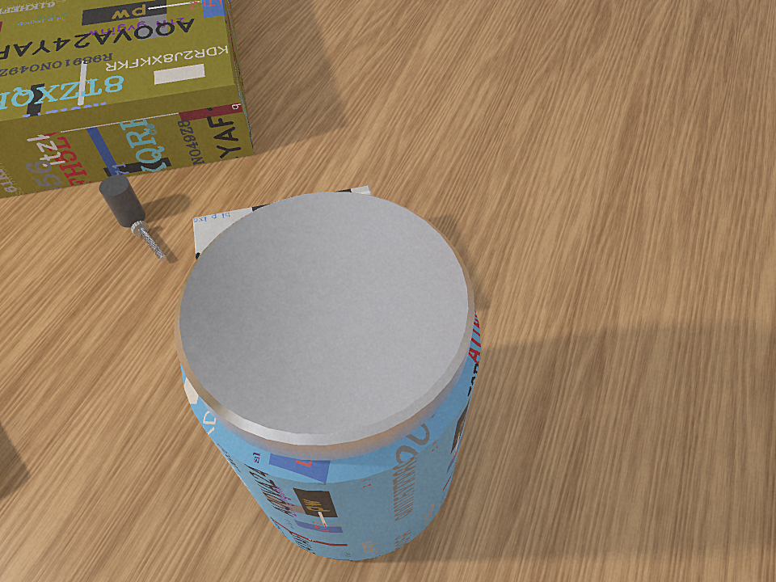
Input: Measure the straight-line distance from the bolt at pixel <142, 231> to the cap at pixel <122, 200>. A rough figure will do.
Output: about 20 mm
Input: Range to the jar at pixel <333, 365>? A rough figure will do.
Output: about 151 mm
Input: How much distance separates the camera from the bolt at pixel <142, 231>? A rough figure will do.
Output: about 341 mm
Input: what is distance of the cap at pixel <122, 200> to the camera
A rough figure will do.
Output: about 335 mm
